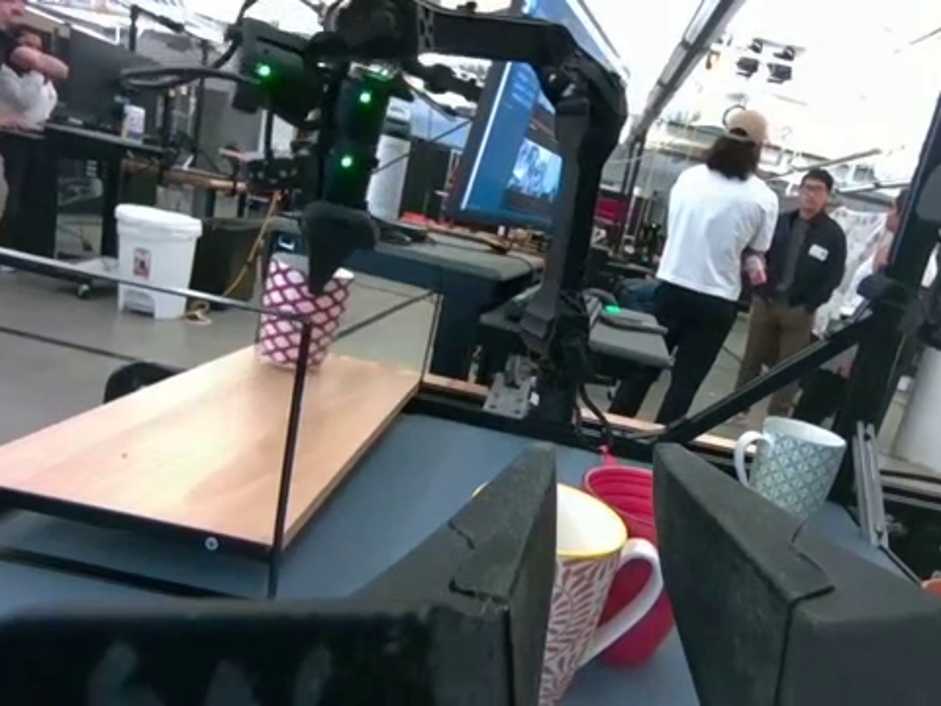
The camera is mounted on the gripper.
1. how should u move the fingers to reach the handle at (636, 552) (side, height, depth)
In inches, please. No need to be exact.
right: 1, down: 6, forward: 8
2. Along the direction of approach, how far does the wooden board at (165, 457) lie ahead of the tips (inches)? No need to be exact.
11
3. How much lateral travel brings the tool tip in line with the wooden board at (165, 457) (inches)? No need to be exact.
left: 11
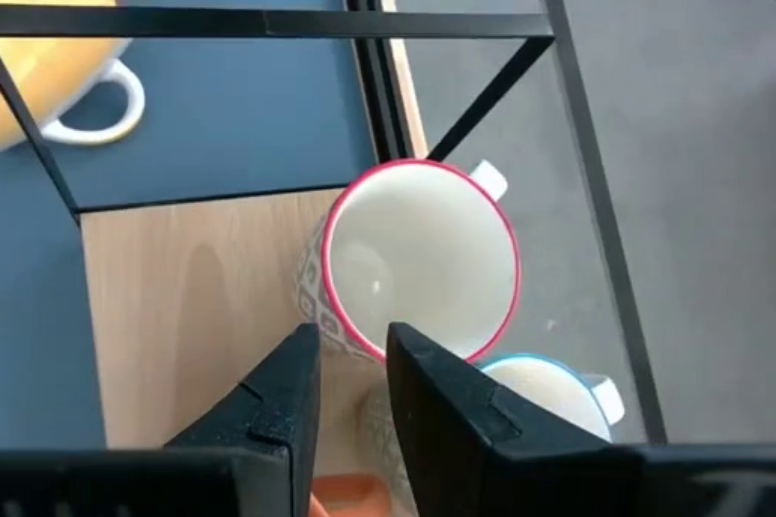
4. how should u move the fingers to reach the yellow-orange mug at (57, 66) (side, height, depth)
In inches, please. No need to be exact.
left: 6, up: 3, forward: 7
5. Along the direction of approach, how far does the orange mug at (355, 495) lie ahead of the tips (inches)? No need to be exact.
2
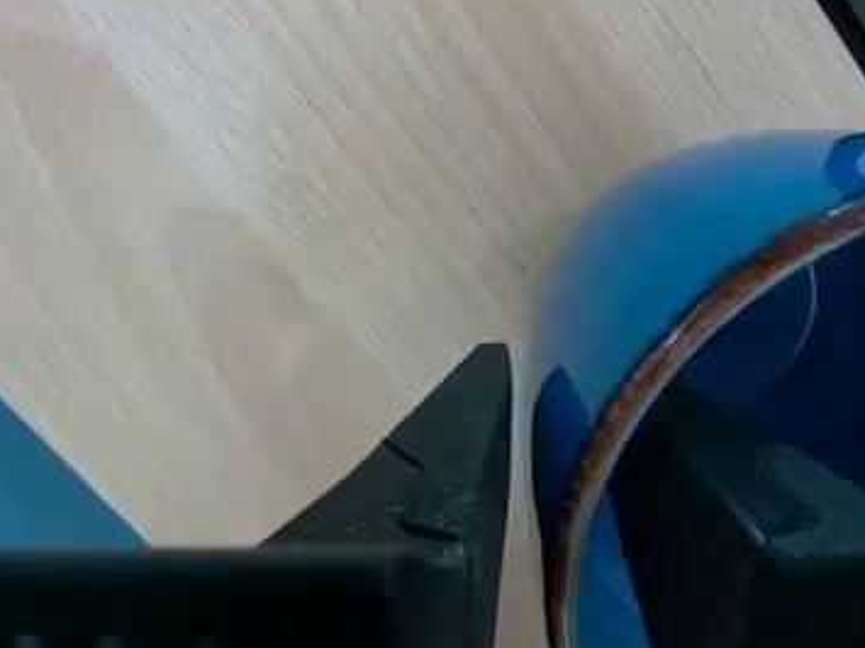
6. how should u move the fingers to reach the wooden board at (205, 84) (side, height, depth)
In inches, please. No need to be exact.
left: 3, up: 1, forward: 3
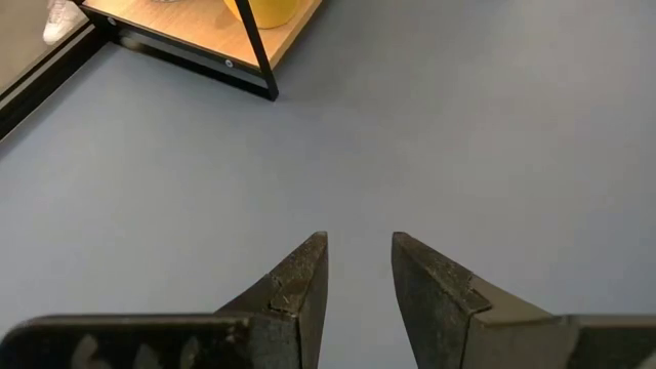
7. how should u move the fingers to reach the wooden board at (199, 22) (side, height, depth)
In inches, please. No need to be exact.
left: 5, up: 4, forward: 10
